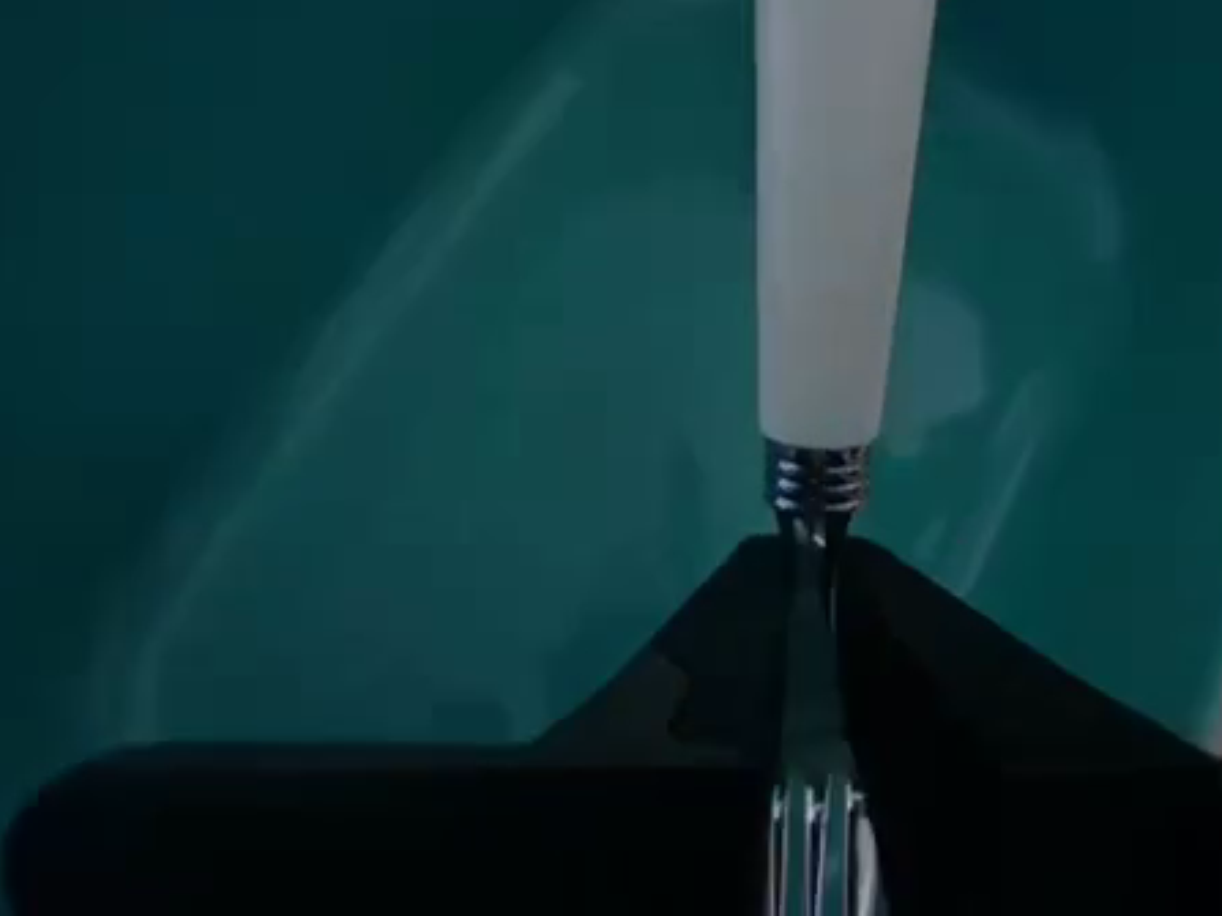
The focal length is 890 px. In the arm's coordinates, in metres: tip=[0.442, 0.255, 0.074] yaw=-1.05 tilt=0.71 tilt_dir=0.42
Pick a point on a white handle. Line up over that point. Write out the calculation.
White handle: pixel (840, 179)
Where the gripper would land: (825, 587)
Gap right in the picture: about -0.004 m
Gap up in the picture: about 0.027 m
Picture right, in the arm's axes = (cos(yaw), sin(yaw)) = (cos(-1.05), sin(-1.05)) = (0.498, -0.867)
Picture up, in the arm's axes = (-sin(yaw), cos(yaw)) = (0.867, 0.498)
Move = gap right * picture right + gap up * picture up = -0.004 * (0.498, -0.867) + 0.027 * (0.867, 0.498) = (0.021, 0.017) m
New position = tip + move = (0.442, 0.255) + (0.021, 0.017) = (0.463, 0.272) m
Length of the move = sqrt(0.021^2 + 0.017^2) = 0.027 m
Lined up already (within 0.02 m)? 0.027 >= 0.02, so no
